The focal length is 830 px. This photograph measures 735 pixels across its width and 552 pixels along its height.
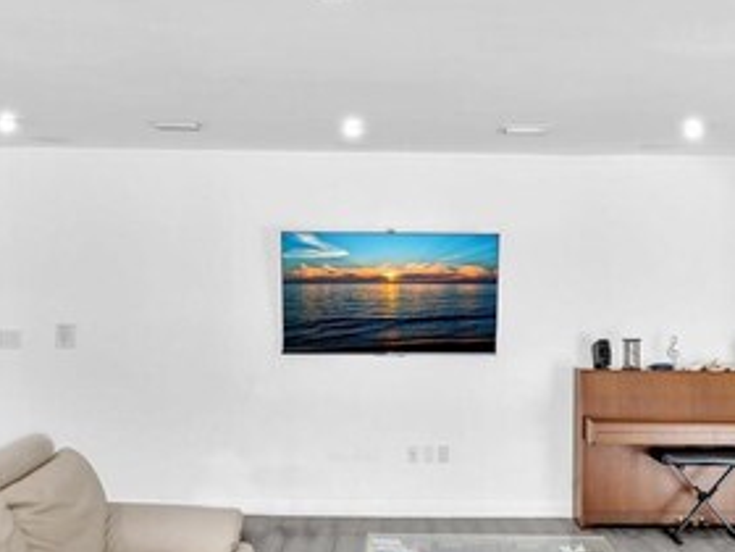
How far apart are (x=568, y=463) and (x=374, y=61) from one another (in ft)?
11.4

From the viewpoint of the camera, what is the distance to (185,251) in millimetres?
6144

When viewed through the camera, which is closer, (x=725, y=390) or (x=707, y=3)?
(x=707, y=3)

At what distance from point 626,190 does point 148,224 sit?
137 inches

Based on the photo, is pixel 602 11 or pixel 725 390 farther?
pixel 725 390

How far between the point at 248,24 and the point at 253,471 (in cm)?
364

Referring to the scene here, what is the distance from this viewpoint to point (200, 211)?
615cm

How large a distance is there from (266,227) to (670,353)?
3.09 metres

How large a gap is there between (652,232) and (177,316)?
3530mm

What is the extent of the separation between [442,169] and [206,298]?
1.95 m

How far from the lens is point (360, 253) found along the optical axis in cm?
598

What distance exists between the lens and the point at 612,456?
567 centimetres

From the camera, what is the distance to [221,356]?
20.0ft

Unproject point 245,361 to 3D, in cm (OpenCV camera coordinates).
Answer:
(-87, 63, 609)

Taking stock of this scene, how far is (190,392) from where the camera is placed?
20.0ft

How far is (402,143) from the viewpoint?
5740mm

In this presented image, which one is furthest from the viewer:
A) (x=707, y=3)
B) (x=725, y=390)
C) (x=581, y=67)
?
(x=725, y=390)

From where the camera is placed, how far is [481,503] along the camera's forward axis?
593cm

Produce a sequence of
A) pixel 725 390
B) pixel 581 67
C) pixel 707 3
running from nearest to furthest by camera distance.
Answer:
pixel 707 3
pixel 581 67
pixel 725 390

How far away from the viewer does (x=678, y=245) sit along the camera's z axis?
19.6ft

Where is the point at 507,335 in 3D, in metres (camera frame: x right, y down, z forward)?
(1.04, 0.44, 6.00)

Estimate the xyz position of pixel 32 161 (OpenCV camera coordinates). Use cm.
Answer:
(-238, -80, 623)
